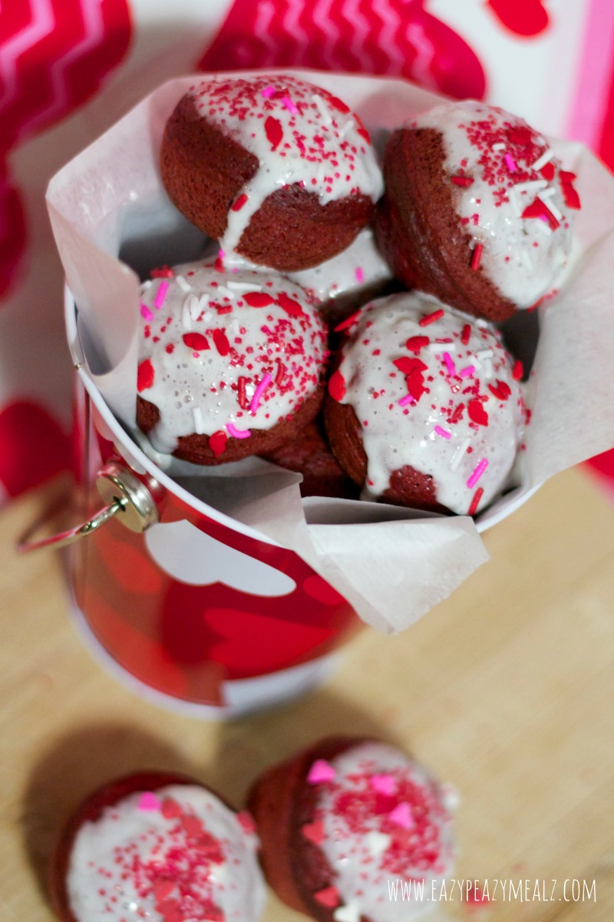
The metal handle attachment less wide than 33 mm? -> yes
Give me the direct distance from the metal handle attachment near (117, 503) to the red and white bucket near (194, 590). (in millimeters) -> 39 mm
